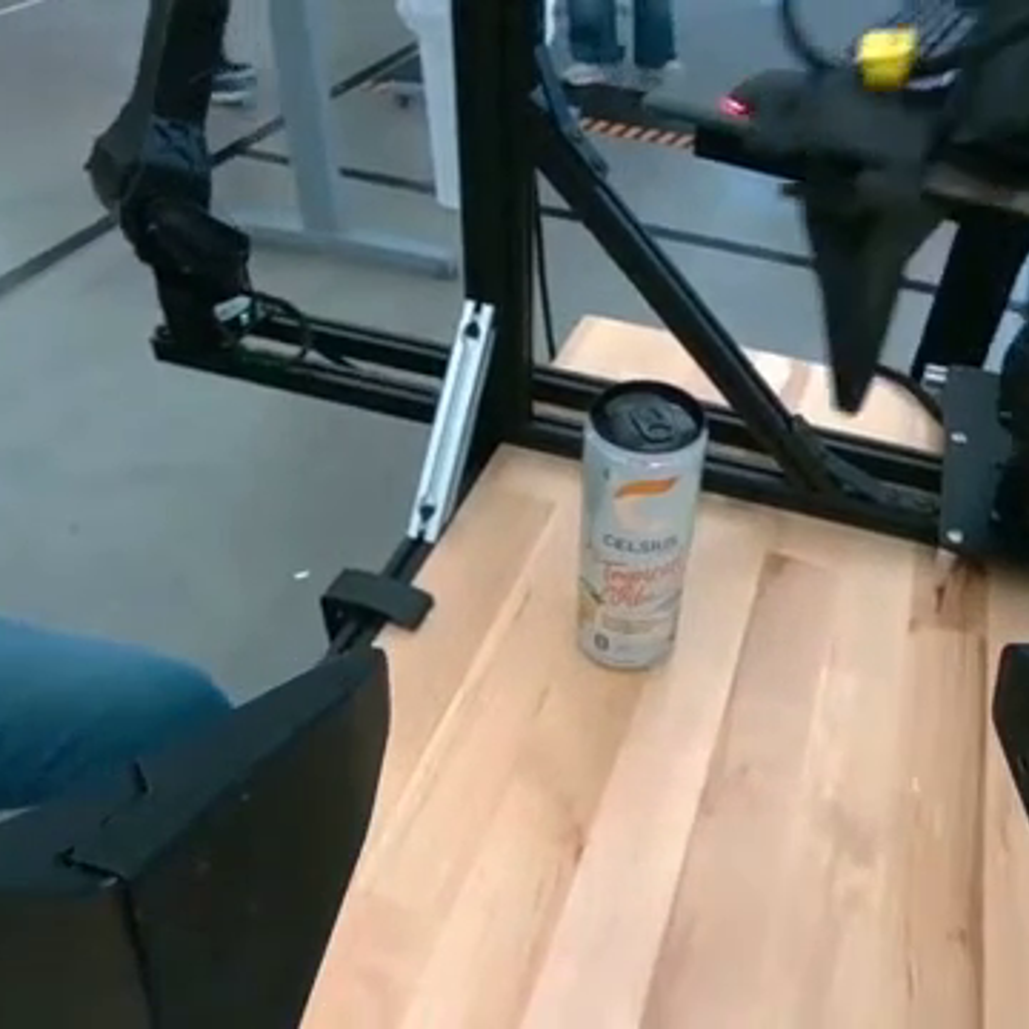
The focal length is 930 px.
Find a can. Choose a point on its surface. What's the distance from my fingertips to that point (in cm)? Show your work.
Where the fingertips would meet: pixel (703, 676), depth ≈ 10.9 cm
Can: pixel (644, 424), depth ≈ 42.6 cm
Ahead = object depth − fingertip depth = 42.6 − 10.9 = 31.7 cm
Right of the fingertips ≈ 0.4 cm
Down from the fingertips ≈ -6.2 cm
Total distance = √(ahead² + right² + down²) = √(31.7² + 0.4² + (-6.2)²) = 32.3 cm
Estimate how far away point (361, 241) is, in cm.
244.9
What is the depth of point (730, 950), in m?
0.405
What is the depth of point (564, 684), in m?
0.504
